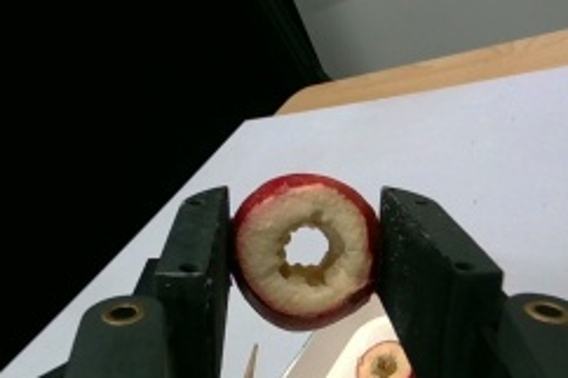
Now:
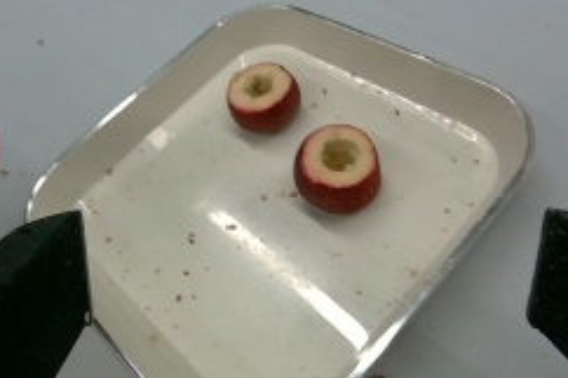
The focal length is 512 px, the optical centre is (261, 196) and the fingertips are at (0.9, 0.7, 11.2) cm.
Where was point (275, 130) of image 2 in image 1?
out of view
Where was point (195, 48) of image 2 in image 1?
[319, 334]
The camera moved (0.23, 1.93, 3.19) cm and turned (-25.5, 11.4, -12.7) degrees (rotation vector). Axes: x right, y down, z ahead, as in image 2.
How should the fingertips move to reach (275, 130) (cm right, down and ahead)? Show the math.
Same point in image 1: out of view, so can't triangulate
Estimated depth ≈ 20.5 cm
Right of the camera = (x - centre x) * depth / focal length = (275 - 261) * 20.5 / 512 = 0.6 cm
Down from the camera = (y - centre y) * depth / focal length = (130 - 196) * 20.5 / 512 = -2.6 cm
Offset = (right, down, depth) - fingertips = (0.6, -2.6, 20.5) - (0.9, 0.7, 11.2) = (-0.3, -3.3, 9.3) cm
Would the fingertips close on that exact spot? no
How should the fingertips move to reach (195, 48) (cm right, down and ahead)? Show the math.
Same point in image 1: (319, 334)
Lens distortion: small
With the camera's turn undone = (319, 334) rotated by (25.5, -11.4, 12.7) degrees = (210, 101)
Parallax in y = 101 - 48 = 53 px
Pixels from centre = 101 - 196 = -95 px
Depth = (focal length * move down - pixels from centre * move ahead) / parallax = (512 * 1.93 - (-95) * 3.19) / 53 = (988.16 - (-303.05)) / 53 = 1291.21 / 53 = 24.4 cm
Right of the camera = (x - centre x) * depth / focal length = (195 - 261) * 24.4 / 512 = -3.1 cm
Down from the camera = (y - centre y) * depth / focal length = (48 - 196) * 24.4 / 512 = -7.1 cm
Offset = (right, down, depth) - fingertips = (-3.1, -7.1, 24.4) - (0.9, 0.7, 11.2) = (-4.0, -7.8, 13.2) cm
Would the fingertips close on that exact spot? no
